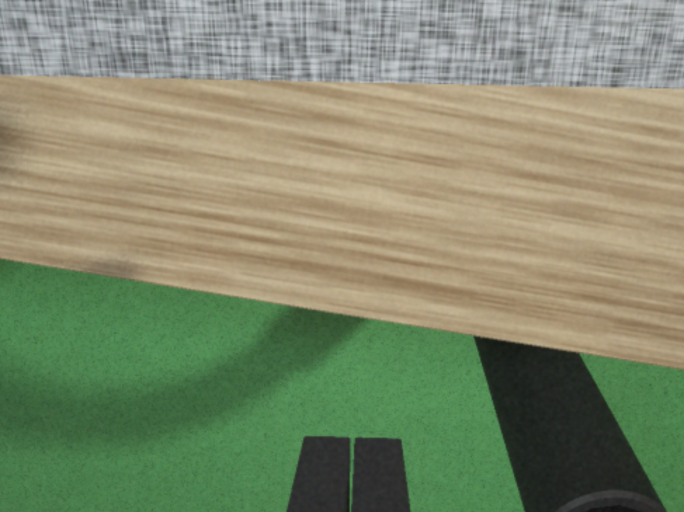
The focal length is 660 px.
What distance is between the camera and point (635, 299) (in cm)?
37.4

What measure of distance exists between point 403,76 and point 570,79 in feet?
0.28

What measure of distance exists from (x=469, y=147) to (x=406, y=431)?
1010 mm

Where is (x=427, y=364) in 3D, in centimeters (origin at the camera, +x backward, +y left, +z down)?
(-120.5, -15.8, 20.0)

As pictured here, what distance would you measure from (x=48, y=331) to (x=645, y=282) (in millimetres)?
1098

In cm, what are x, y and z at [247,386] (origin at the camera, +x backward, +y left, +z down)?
(-123.7, 17.6, 24.5)

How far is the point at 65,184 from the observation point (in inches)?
14.09

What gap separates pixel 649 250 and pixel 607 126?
77mm

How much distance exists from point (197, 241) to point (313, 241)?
0.213 ft

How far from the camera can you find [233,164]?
0.35 meters

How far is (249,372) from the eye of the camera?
4.018 ft

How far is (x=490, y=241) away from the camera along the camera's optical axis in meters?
0.36

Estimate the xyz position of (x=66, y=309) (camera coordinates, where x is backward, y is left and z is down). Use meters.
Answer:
(-1.183, 0.489, 0.095)

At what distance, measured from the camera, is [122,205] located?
1.186 ft

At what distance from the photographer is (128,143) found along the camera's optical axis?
0.35 metres

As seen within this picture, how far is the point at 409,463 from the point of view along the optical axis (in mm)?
1300

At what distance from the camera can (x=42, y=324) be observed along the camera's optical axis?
119.8 centimetres
